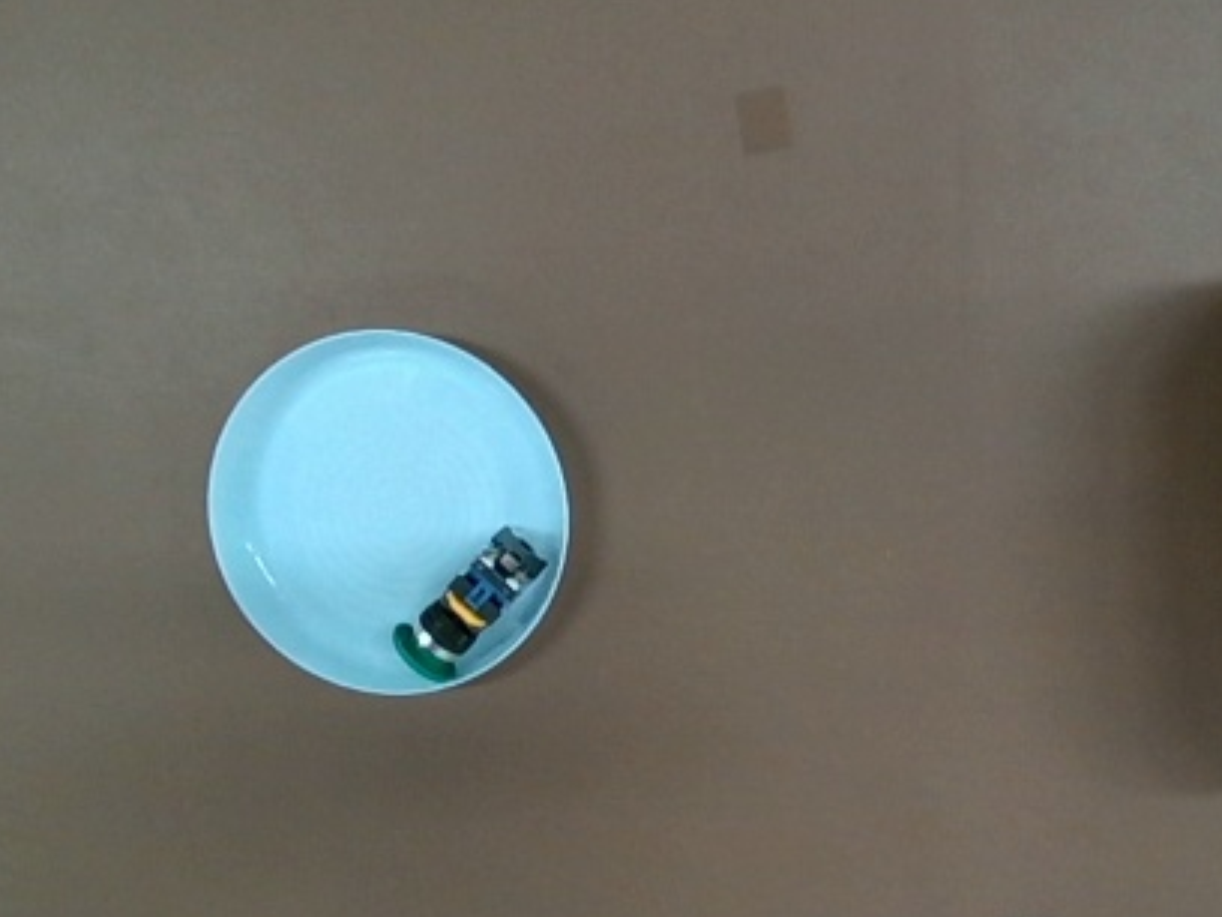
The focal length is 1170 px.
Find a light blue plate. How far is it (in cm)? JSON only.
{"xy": [381, 451], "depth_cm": 59.3}
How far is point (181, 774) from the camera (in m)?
0.629
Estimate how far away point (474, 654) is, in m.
0.592
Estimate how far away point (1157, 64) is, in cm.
54.3
